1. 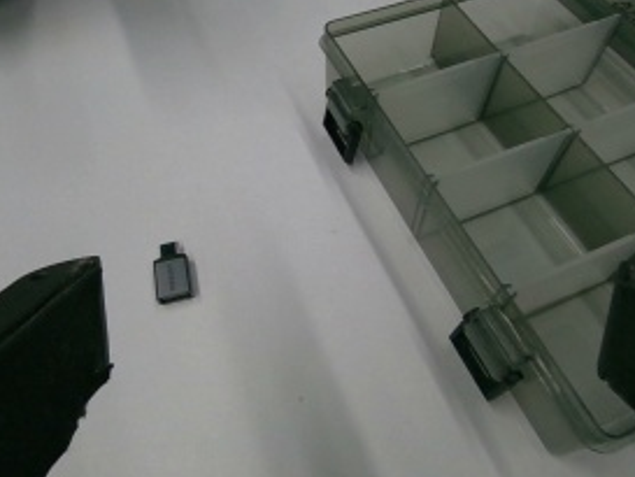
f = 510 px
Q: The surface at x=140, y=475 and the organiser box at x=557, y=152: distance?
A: Looks like 7.8 in.
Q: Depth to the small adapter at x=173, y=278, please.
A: Depth: 8.1 in.
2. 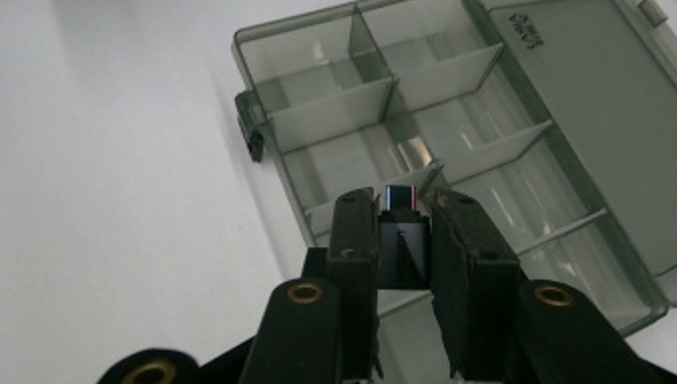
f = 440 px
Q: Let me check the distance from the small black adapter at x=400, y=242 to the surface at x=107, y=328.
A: Best guess: 6.7 in.
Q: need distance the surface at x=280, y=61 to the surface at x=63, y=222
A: That's roughly 5.3 in.
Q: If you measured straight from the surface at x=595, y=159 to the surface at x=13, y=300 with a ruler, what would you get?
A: The distance is about 12.0 in.
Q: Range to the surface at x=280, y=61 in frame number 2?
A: 9.4 in from the camera.
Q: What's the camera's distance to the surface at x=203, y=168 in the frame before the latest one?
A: Estimated at 9.5 in.
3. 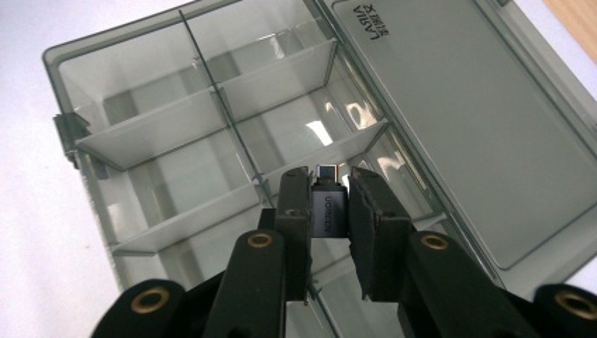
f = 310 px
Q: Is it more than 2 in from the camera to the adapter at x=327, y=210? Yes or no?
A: Yes.
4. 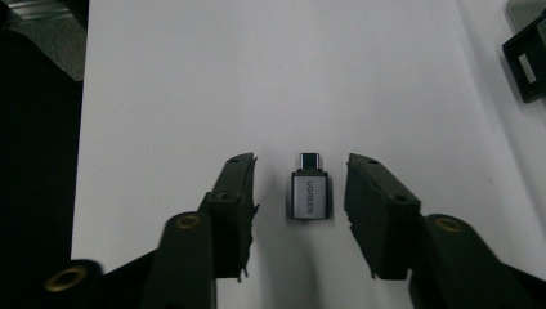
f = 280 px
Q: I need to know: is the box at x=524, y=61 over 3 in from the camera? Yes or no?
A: Yes.
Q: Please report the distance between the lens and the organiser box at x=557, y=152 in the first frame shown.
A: The depth is 8.0 in.
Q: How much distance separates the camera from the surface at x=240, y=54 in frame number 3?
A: Estimated at 7.4 in.
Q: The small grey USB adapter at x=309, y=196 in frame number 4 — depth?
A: Close to 4.3 in.
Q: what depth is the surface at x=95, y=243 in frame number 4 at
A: Estimated at 4.6 in.
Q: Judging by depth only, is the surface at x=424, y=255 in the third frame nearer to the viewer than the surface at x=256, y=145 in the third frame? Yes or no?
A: Yes.
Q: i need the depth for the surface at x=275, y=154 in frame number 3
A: About 6.8 in.
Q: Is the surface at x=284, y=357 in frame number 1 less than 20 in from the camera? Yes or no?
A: Yes.
